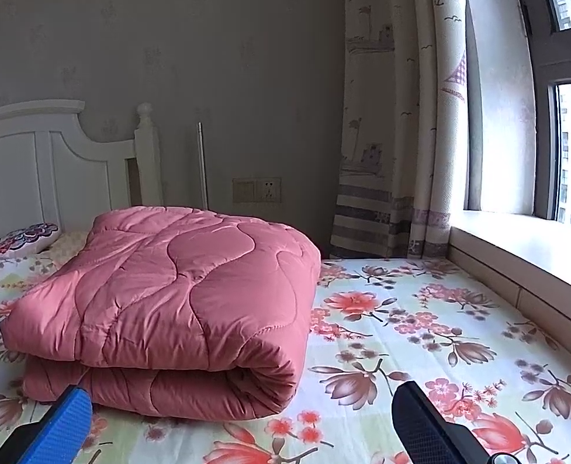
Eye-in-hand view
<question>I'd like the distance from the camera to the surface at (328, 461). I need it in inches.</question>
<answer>8.3</answer>
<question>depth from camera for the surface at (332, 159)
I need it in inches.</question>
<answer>51.6</answer>
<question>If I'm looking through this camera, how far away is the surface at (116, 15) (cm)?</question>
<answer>113.5</answer>
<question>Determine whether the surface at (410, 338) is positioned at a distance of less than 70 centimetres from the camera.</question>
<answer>yes</answer>
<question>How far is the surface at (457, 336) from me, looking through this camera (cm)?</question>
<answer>37.4</answer>
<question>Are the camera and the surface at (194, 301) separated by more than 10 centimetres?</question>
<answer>yes</answer>
